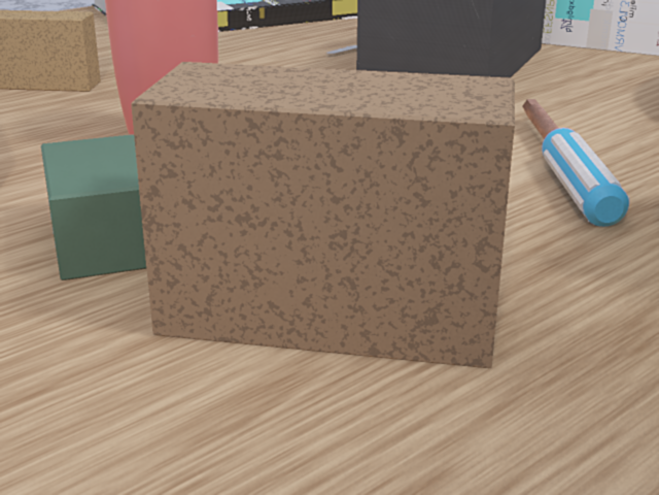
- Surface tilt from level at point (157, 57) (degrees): 88 degrees
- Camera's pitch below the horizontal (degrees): 26 degrees
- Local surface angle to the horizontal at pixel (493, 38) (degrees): 90 degrees
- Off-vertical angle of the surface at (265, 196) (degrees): 0 degrees
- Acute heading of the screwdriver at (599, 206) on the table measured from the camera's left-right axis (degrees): 88 degrees
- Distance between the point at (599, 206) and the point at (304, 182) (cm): 14cm
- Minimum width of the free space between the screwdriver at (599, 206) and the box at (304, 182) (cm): 7cm
